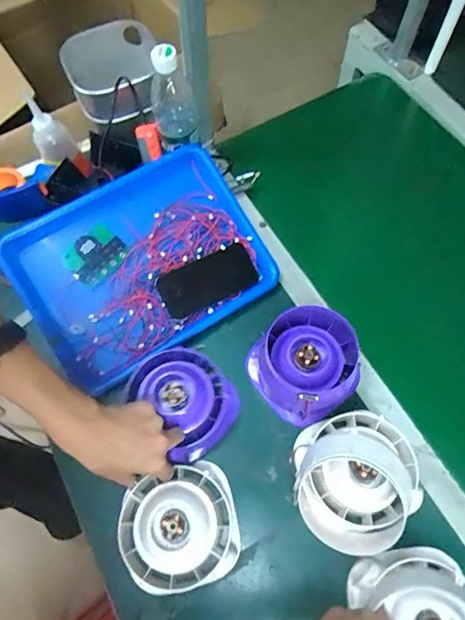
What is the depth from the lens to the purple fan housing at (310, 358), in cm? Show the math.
Opposite edges: (264, 399), (349, 323)
Physical size parallel to the image plane ≈ 15.0 cm
Apparent size = √((349 - 264)² + (399 - 323)²) = 114 px
Focal length ≈ 430 px
Depth = focal length × physical size / apparent size = 430 × 15.0 / 114 = 56.6 cm
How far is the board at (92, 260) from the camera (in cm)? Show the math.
Opposite edges: (74, 278), (117, 235)
Physical size parallel to the image plane ≈ 8.7 cm
Apparent size = √((117 - 74)² + (278 - 235)²) = 61 px
Depth = focal length × physical size / apparent size = 430 × 8.7 / 61 = 61.3 cm
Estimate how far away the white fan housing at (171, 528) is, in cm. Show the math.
Opposite edges: (179, 464), (179, 594)
Physical size parallel to the image plane ≈ 15.2 cm
Apparent size = 594 - 464 = 130 px
Depth = focal length × physical size / apparent size = 430 × 15.2 / 130 = 50.3 cm
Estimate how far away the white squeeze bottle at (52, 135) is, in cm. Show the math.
Opposite edges: (27, 96), (60, 163)
Physical size parallel to the image plane ≈ 11.7 cm
Apparent size = √((60 - 27)² + (163 - 96)²) = 75 px
Depth = focal length × physical size / apparent size = 430 × 11.7 / 75 = 67.1 cm
